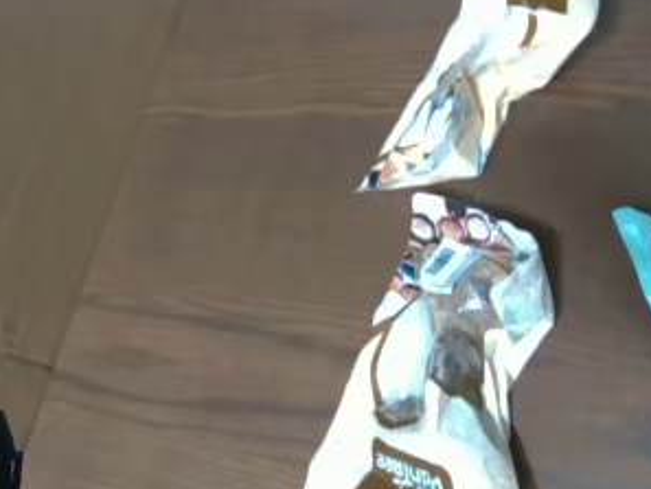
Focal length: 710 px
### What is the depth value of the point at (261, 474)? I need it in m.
0.511 m

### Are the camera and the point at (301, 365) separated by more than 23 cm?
yes

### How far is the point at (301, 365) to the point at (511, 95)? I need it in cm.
24.9 cm

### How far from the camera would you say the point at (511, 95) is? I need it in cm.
50.8 cm

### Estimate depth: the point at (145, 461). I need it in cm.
56.3 cm

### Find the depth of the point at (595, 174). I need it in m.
0.468 m

